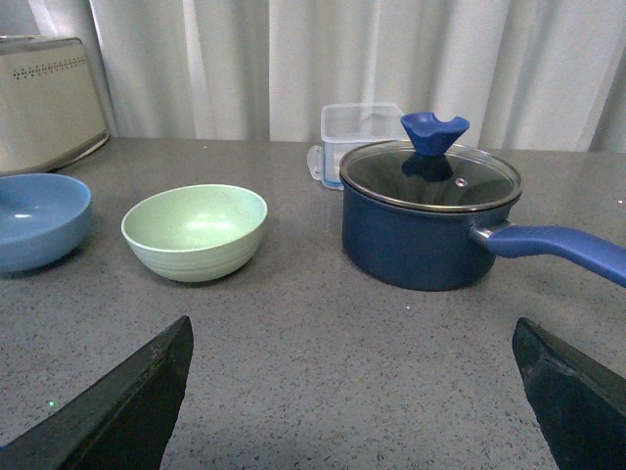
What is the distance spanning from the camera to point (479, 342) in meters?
0.301

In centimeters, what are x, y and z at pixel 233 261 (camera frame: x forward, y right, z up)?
(34.4, -7.1, -2.0)

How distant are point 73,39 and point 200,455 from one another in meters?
0.708

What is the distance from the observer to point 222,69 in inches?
26.82

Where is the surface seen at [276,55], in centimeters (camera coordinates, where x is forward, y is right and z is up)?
(66.2, -6.3, 31.5)

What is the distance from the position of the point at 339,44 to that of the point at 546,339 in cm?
67.1

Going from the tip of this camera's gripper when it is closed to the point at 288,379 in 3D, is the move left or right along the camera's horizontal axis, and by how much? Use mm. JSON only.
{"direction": "left", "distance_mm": 26}

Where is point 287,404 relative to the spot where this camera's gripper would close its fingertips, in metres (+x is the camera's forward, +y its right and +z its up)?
(0.154, -0.025, -0.085)

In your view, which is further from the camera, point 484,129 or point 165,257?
point 484,129

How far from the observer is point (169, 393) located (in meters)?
0.086

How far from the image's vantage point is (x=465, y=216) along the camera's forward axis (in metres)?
0.305

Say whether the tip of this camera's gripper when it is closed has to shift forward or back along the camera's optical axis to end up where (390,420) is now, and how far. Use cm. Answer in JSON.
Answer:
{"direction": "forward", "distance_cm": 14.4}

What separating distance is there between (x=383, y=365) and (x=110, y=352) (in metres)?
0.206

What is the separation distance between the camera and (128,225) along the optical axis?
356 millimetres

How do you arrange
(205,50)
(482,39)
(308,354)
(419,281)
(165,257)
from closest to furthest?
(308,354)
(165,257)
(419,281)
(482,39)
(205,50)

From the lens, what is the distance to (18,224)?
43.2 cm

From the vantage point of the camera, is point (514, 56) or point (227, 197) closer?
point (227, 197)

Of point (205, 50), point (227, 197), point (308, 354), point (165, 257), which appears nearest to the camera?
point (308, 354)

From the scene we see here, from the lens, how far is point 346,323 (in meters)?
0.319

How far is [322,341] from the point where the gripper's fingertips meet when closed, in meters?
0.210

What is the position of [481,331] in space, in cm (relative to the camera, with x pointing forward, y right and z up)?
(31.2, 13.5, -7.4)

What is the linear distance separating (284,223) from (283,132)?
1.086 ft

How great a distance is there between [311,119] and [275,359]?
0.542m

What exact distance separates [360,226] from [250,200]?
124 mm

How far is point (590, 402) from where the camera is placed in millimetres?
75

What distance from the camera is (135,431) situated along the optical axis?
0.241 feet

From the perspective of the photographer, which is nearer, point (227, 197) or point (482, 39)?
point (227, 197)
